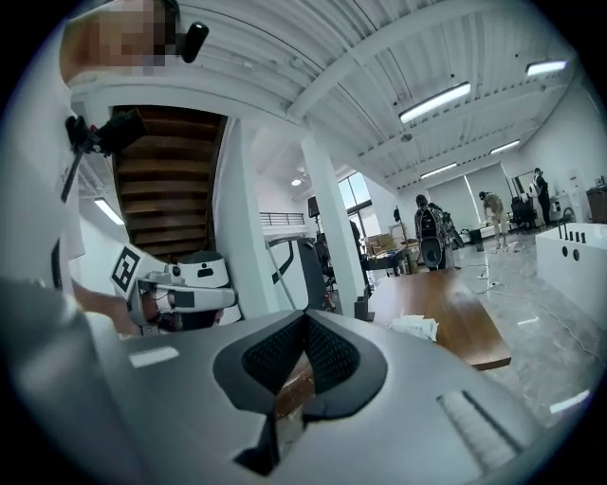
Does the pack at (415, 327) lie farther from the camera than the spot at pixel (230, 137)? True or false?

False.

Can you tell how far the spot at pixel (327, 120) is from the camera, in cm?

Approximately 174.0 cm.

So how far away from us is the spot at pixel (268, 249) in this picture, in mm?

Approximately 1117 mm.

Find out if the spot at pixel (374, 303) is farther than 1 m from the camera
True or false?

False.

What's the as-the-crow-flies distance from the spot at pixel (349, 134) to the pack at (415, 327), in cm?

Approximately 278.2 cm.

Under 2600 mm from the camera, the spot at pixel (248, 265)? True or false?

True.

